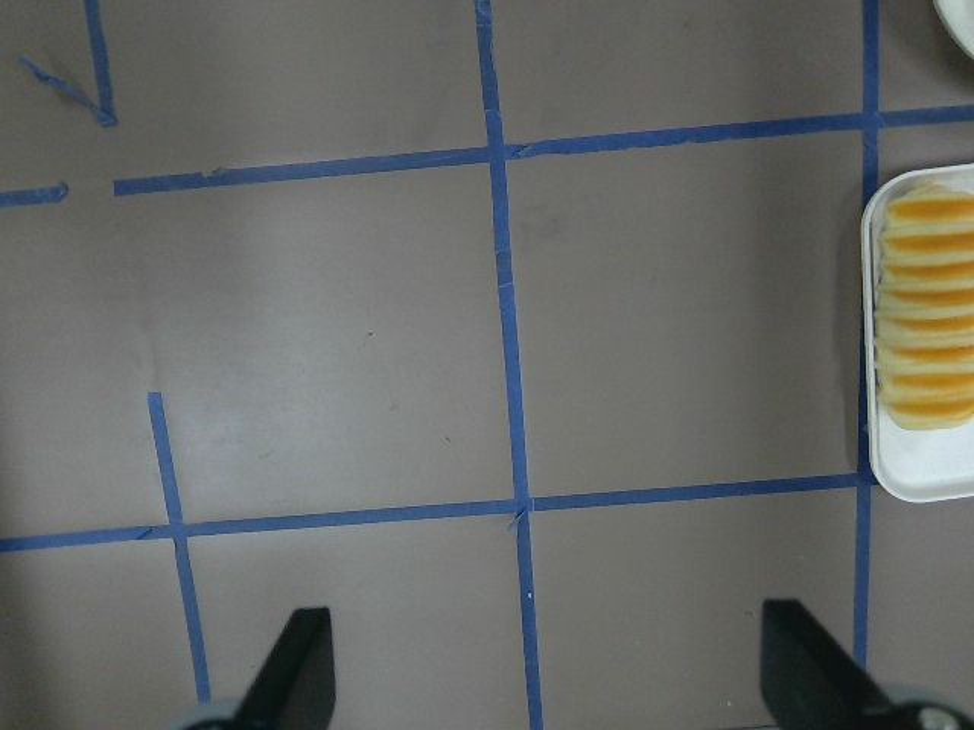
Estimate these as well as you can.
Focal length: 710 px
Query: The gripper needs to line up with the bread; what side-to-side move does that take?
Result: Right by 9.9 inches
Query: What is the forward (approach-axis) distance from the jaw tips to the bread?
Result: Approximately 10.9 inches
